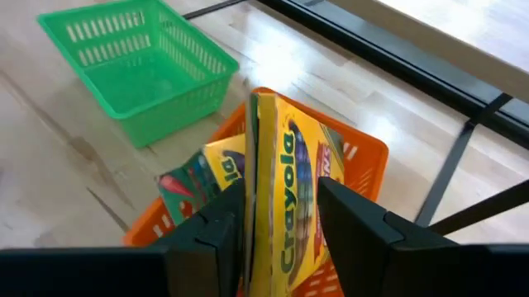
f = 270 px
Seen from the camera, does the orange tray at <363, 153> appear farther or closer than the upright crayon box at <288, 190>?
Farther
Relative to the orange tray at <363, 153>, is the gripper on the right? True or false?
False
